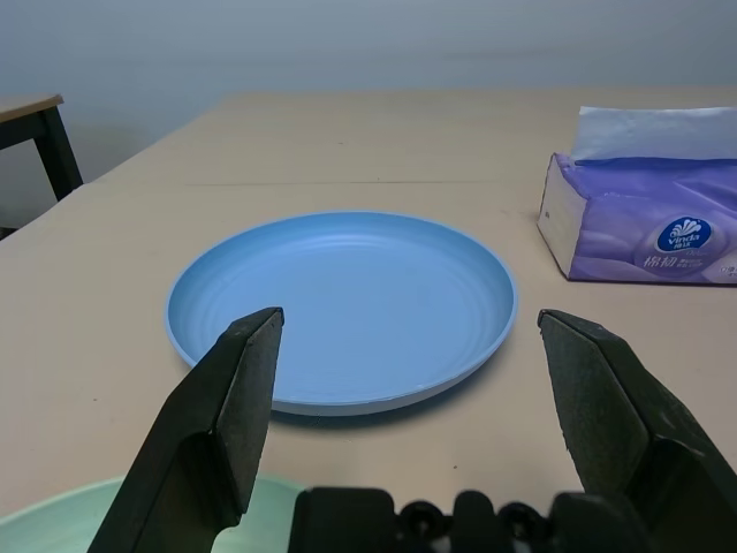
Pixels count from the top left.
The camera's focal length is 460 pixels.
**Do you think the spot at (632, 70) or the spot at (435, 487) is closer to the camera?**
spot at (435, 487)

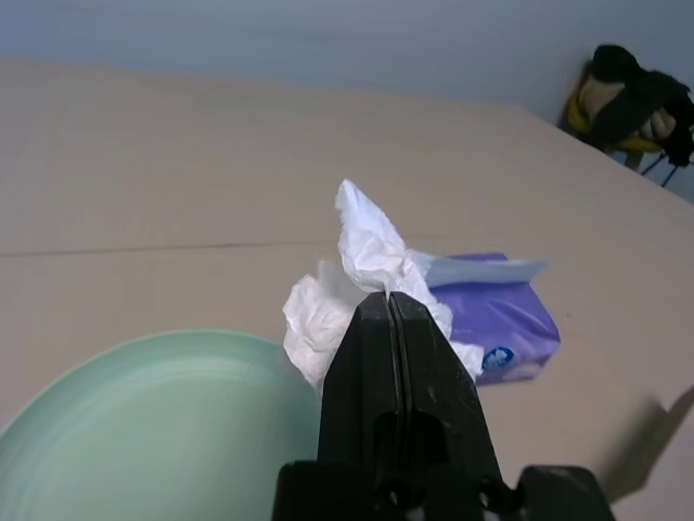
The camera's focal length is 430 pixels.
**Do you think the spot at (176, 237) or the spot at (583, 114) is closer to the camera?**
spot at (176, 237)

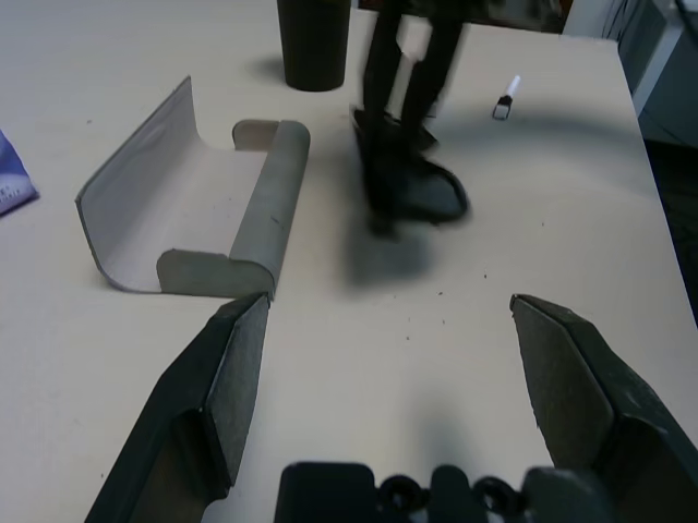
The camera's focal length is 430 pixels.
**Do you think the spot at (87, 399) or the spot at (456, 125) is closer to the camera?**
spot at (87, 399)

